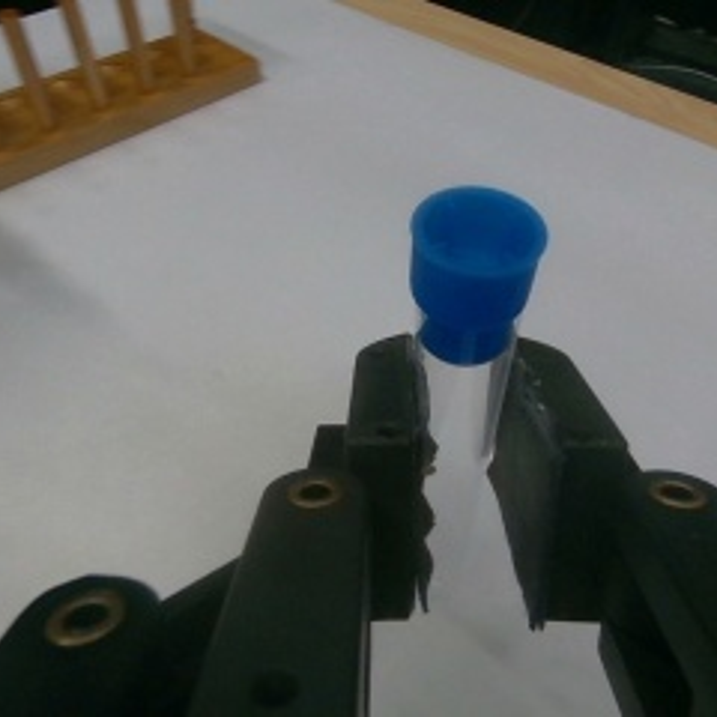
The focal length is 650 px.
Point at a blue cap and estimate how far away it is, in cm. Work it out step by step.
Position in the image: (479, 234)
Endpoints: (472, 364), (481, 188)
Size in pixels = √((481 − 472)² + (364 − 188)²) = 176 px
Real size ≈ 2.1 cm
Depth = focal length × real size / size in pixels = 650 × 2.1 / 176 = 7.8 cm
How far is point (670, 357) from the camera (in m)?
0.27
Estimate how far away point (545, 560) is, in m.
0.08
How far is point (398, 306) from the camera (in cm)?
28.3
